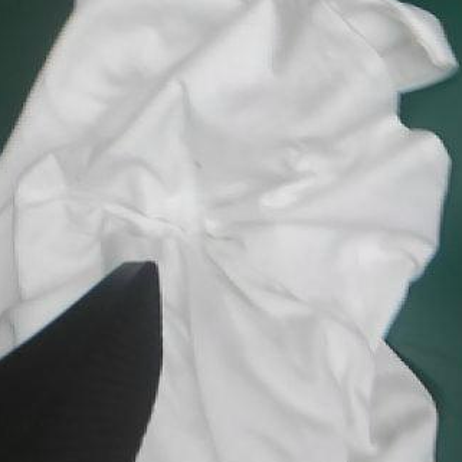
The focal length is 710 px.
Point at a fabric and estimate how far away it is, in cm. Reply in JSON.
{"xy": [209, 131], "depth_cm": 32.2}
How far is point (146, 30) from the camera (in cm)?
33.8
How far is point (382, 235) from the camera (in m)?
0.30
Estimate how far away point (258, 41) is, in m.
0.33
